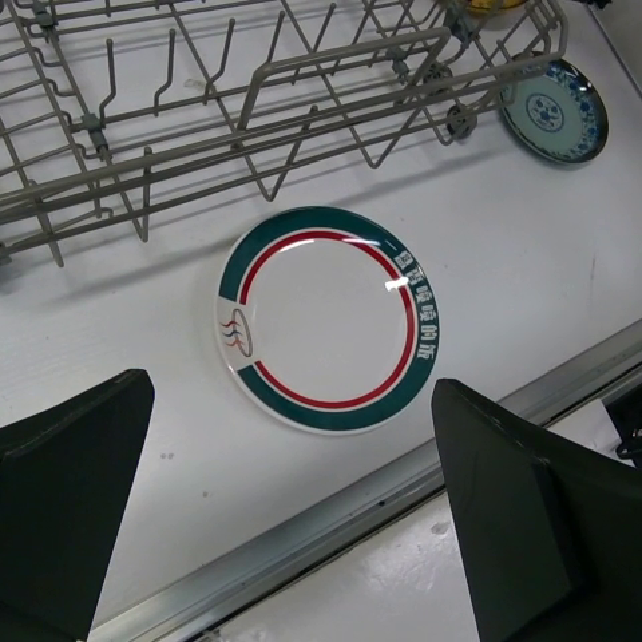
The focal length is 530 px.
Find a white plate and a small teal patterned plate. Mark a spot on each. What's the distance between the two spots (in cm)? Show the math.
White plate: pixel (327, 313), depth ≈ 45.5 cm
Small teal patterned plate: pixel (558, 114), depth ≈ 61.9 cm
Difference across the image ≈ 37.0 cm
Depth difference = 61.9 - 45.5 = 16.4 cm
Straight-line distance = sqrt(difference across the image^2 + depth difference^2) = sqrt(37.0^2 + 16.4^2) = 40.5 cm
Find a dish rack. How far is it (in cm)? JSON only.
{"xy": [47, 121], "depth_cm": 42.0}
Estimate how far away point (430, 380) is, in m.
0.471
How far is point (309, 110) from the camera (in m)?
0.506
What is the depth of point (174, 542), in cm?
37.9
